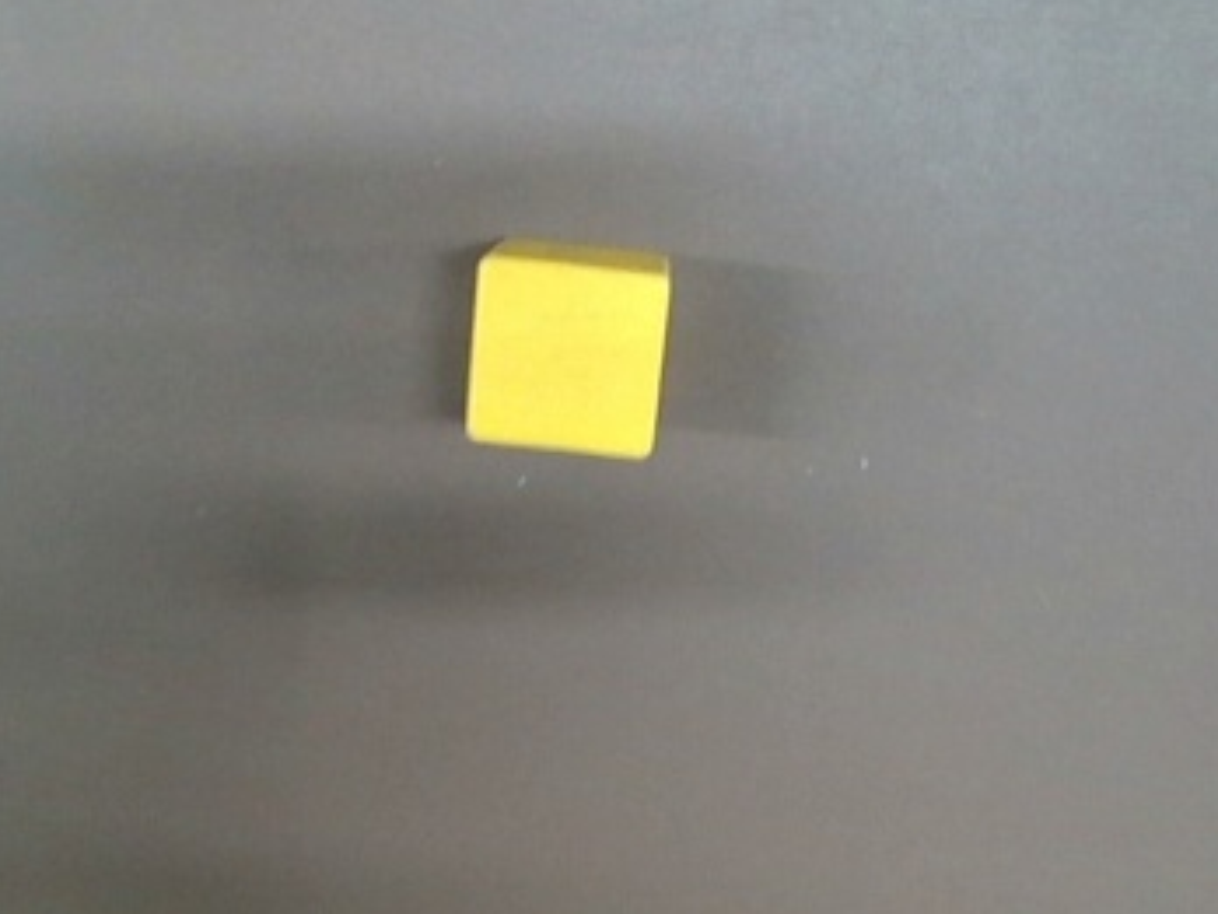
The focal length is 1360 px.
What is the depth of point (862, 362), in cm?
40.8
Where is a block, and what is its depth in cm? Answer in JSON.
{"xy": [572, 351], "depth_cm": 36.5}
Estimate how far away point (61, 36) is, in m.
0.382
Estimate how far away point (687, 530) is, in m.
0.426
